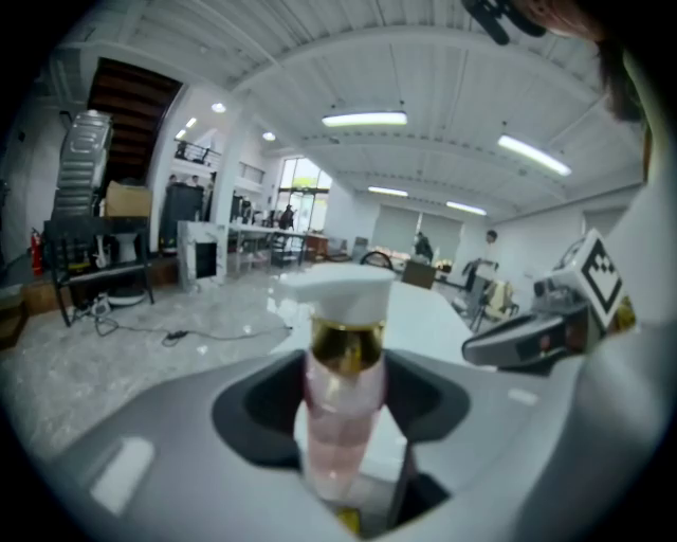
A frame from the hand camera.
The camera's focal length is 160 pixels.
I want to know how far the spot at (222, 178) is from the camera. About 1.71 m
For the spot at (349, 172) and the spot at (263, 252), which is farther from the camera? The spot at (349, 172)
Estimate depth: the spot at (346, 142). About 2.51 m
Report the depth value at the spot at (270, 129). About 2.17 m
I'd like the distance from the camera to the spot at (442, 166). About 2.71 m
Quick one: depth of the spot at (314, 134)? About 2.65 m
